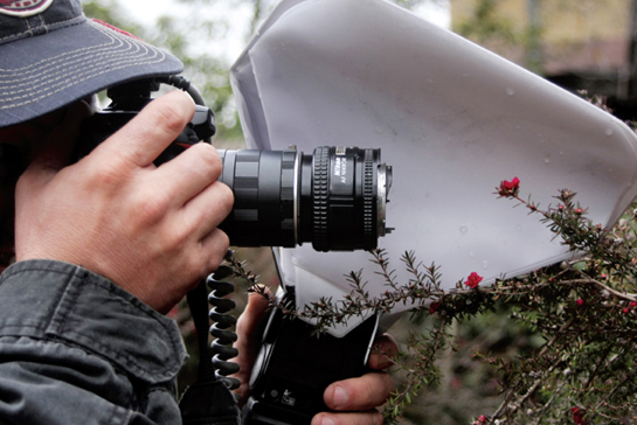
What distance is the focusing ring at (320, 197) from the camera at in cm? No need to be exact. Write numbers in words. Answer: Forty-five centimetres
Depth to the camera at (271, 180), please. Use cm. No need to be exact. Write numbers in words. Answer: Forty-five centimetres
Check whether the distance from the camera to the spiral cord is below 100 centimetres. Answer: Yes
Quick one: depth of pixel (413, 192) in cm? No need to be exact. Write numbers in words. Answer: Forty-six centimetres
